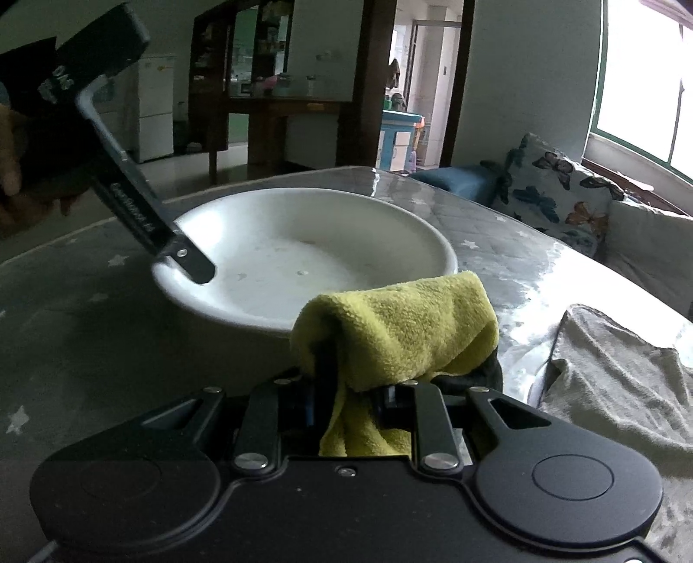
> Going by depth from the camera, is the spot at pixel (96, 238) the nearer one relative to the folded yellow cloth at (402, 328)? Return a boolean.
false
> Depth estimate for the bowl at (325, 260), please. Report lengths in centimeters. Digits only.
28.3
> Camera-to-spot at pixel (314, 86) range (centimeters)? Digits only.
217.1
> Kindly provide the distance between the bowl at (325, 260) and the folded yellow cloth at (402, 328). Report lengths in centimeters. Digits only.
18.0
